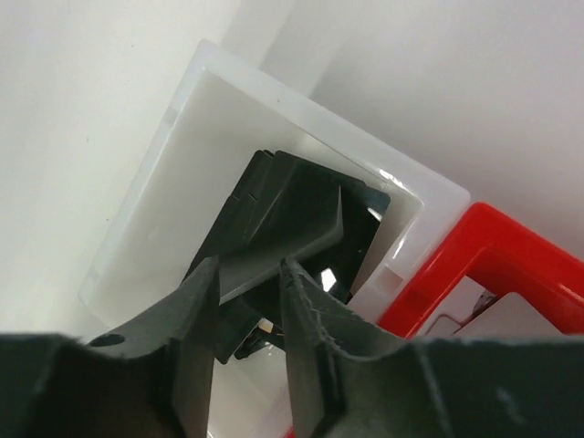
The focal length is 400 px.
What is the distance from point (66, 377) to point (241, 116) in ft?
0.567

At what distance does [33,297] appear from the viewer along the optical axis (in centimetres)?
33.6

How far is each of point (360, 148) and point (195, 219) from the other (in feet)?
0.391

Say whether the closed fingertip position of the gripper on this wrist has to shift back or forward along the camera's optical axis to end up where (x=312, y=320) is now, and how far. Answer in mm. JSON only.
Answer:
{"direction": "back", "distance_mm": 61}

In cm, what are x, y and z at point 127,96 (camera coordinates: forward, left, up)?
(28.5, 12.4, 9.2)

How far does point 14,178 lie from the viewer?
35.2 cm

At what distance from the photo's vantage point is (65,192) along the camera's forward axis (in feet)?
1.040

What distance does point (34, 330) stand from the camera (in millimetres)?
336

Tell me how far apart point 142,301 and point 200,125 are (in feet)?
0.375

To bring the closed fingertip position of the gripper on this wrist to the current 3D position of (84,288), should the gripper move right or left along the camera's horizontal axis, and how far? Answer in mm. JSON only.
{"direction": "left", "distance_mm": 88}

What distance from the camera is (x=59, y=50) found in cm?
32.2

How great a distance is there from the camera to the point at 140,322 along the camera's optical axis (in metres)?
0.083

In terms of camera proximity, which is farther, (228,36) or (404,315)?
(228,36)

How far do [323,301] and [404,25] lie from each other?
161mm

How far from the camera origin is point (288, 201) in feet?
0.683

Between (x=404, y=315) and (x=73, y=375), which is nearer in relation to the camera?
(x=73, y=375)

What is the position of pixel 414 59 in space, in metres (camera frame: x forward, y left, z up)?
(0.198, -0.059, 0.078)

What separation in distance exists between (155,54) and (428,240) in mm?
240

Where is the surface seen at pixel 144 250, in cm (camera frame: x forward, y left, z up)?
(19.9, 7.7, -1.6)

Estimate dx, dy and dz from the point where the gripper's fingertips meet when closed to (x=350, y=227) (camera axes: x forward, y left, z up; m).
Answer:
(0.044, -0.044, 0.013)

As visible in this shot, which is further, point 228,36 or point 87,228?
point 87,228

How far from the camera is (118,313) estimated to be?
0.696 feet

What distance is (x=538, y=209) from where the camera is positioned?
0.176 metres

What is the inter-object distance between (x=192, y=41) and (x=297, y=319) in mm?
230

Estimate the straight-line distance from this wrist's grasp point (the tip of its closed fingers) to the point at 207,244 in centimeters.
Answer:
9.1

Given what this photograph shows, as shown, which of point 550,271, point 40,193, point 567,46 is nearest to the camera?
point 550,271

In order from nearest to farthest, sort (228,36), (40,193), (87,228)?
1. (228,36)
2. (87,228)
3. (40,193)
